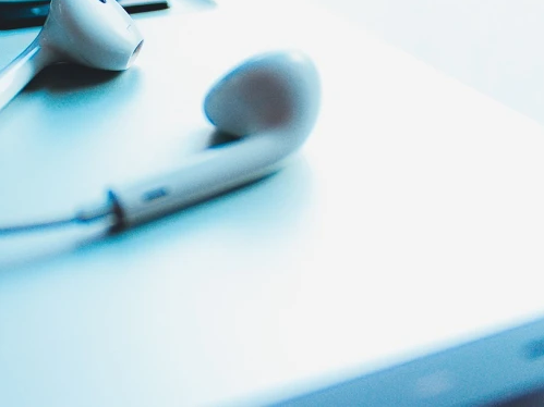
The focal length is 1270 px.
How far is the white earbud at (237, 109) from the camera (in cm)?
19.2
